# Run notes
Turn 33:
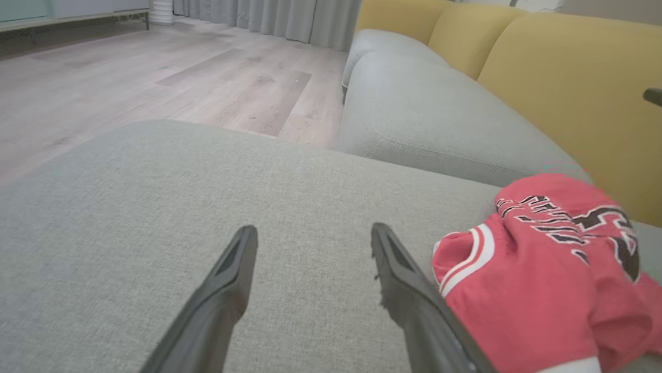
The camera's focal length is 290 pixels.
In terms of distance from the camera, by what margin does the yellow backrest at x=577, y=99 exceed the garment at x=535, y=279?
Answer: About 69.2 centimeters.
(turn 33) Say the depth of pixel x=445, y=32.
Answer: About 217.3 centimeters.
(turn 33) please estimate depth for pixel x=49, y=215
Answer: About 22.3 centimeters.
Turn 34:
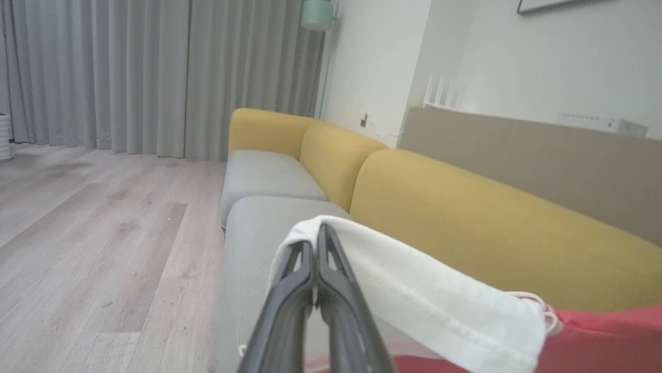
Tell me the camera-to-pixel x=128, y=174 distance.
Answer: About 237.2 centimeters.
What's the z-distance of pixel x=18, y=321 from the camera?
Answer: About 82.4 centimeters.
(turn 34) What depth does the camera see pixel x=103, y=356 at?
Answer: About 79.1 centimeters.
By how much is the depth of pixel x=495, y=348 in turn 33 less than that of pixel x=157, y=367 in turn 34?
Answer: 64.6 centimeters.
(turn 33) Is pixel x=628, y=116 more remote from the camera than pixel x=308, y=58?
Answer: No.
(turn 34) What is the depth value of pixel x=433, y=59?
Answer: About 165.1 centimeters.
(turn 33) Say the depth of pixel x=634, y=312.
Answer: About 17.4 centimeters.
